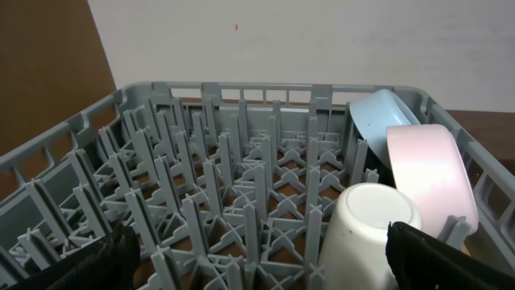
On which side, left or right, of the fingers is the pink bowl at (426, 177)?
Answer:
That's right.
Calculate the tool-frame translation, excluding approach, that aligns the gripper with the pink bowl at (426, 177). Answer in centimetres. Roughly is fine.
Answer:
The alignment correction needed for the pink bowl at (426, 177) in the gripper's frame is 13 cm right and 4 cm down.
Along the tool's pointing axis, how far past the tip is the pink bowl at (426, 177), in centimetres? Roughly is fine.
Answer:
It's 10 cm.
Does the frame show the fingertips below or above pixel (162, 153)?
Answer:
In the frame, the fingertips are below pixel (162, 153).
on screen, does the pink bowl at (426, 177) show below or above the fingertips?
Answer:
The pink bowl at (426, 177) appears above the fingertips in the image.
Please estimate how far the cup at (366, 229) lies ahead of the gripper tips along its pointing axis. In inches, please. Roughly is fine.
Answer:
2 in ahead.
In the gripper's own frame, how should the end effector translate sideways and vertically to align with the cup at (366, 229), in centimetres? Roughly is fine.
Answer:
In the gripper's frame, pointing the fingers straight at the cup at (366, 229) calls for a shift of 7 cm right and 5 cm down.
